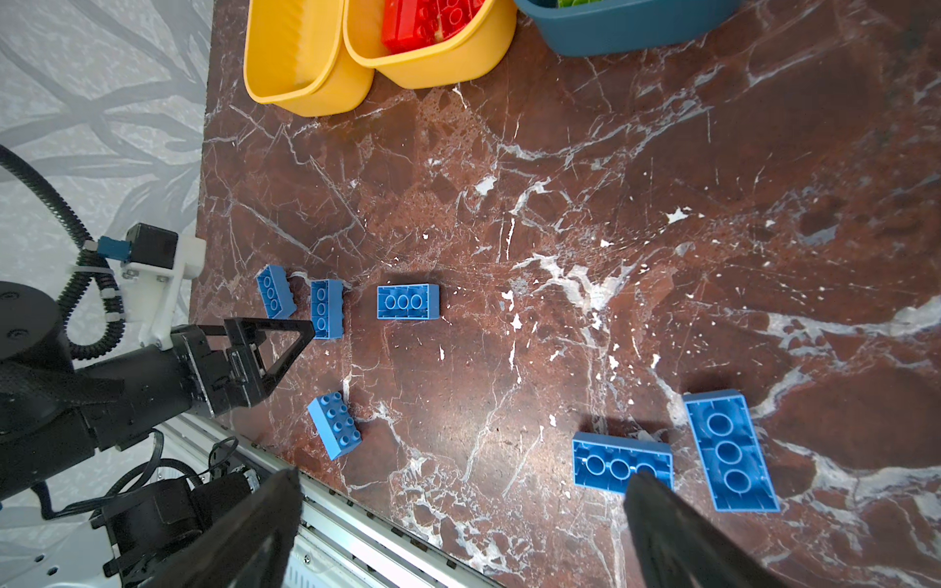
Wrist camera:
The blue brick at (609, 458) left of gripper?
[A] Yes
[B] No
[B]
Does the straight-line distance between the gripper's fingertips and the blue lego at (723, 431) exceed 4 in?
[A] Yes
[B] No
[A]
